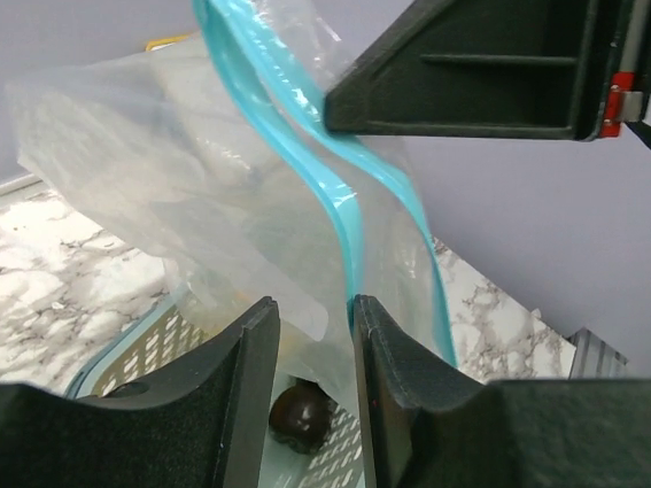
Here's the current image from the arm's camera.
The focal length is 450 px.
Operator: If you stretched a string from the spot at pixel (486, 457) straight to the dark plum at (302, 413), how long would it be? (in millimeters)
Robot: Straight line: 427 mm.
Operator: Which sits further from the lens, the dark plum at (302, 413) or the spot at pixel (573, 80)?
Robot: That would be the dark plum at (302, 413).
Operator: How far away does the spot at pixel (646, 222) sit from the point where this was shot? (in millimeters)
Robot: That's 630 mm.
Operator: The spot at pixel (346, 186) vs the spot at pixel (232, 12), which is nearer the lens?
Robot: The nearer one is the spot at pixel (232, 12).
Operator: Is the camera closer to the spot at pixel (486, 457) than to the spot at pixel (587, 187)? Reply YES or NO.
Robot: YES
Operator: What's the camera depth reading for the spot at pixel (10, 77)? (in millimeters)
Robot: 479 mm from the camera.
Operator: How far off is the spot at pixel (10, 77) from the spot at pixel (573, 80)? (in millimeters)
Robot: Close to 546 mm.
